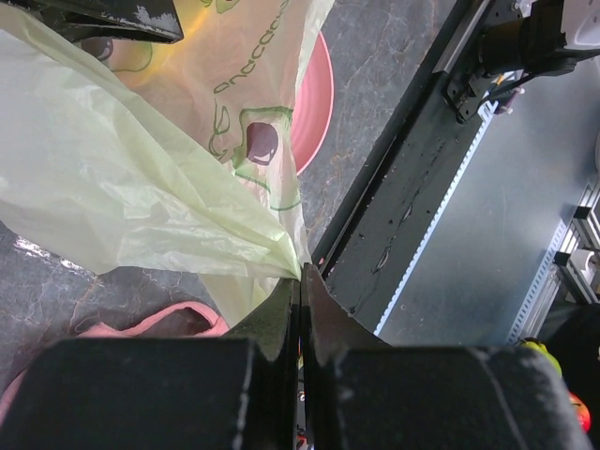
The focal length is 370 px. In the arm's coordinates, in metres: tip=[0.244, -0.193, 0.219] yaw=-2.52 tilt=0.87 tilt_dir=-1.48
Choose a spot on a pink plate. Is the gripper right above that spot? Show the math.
Pink plate: pixel (311, 117)
Going straight down, the gripper lands at: (182, 214)
Offset right in the picture ≈ 0.127 m
Offset up in the picture ≈ 0.090 m
Picture right, in the arm's axes = (cos(yaw), sin(yaw)) = (cos(-2.52), sin(-2.52)) = (-0.813, -0.582)
Picture up, in the arm's axes = (-sin(yaw), cos(yaw)) = (0.582, -0.813)
Move = offset right × picture right + offset up × picture up = 0.127 × (-0.813, -0.582) + 0.090 × (0.582, -0.813) = (-0.051, -0.147) m
New position = tip + move = (0.244, -0.193) + (-0.051, -0.147) = (0.193, -0.340) m
Distance to move = √((-0.051)² + (-0.147)²) = 0.156 m
Lined up (within 0.02 m)? 0.156 ≥ 0.02, so no
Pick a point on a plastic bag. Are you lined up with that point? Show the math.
Plastic bag: pixel (107, 185)
Going straight down, the gripper lands at: (182, 214)
Offset right in the picture ≈ -0.066 m
Offset up in the picture ≈ 0.036 m
Picture right, in the arm's axes = (cos(yaw), sin(yaw)) = (cos(-2.52), sin(-2.52)) = (-0.813, -0.582)
Picture up, in the arm's axes = (-sin(yaw), cos(yaw)) = (0.582, -0.813)
Move = offset right × picture right + offset up × picture up = -0.066 × (-0.813, -0.582) + 0.036 × (0.582, -0.813) = (0.075, 0.009) m
New position = tip + move = (0.244, -0.193) + (0.075, 0.009) = (0.319, -0.184) m
Distance to move = √(0.075² + 0.009²) = 0.076 m
Lined up (within 0.02 m)? 0.076 ≥ 0.02, so no
